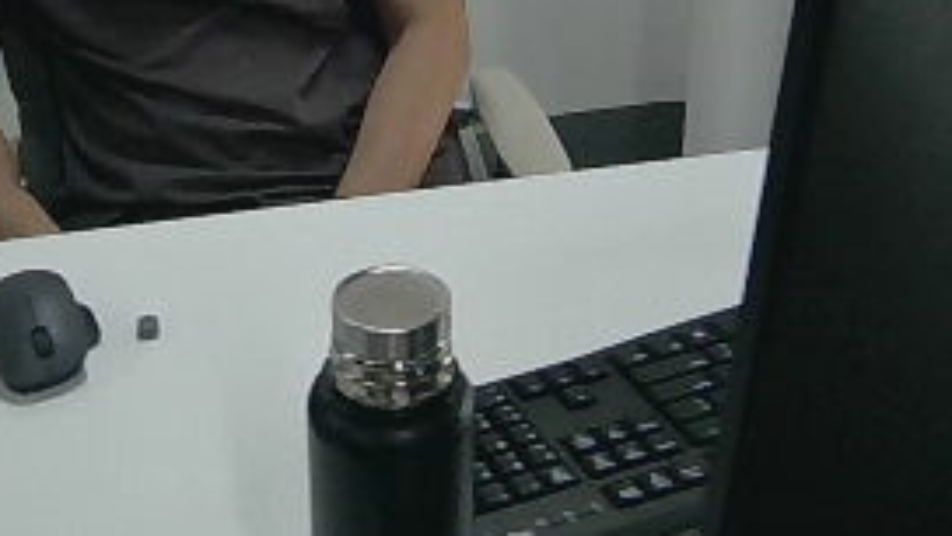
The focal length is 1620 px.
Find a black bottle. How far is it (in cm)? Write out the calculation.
Position in the image: (390, 404)
Opposite edges: (313, 488), (467, 488)
Size in pixels = 467 - 313 = 154 px
Physical size ≈ 6.3 cm
Depth = focal length · physical size / size in pixels = 1620 · 6.3 / 154 = 66.3 cm
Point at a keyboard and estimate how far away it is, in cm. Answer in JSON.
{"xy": [589, 474], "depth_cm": 85.8}
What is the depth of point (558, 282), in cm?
104.8
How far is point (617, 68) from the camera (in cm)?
258.4
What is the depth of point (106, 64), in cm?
146.6
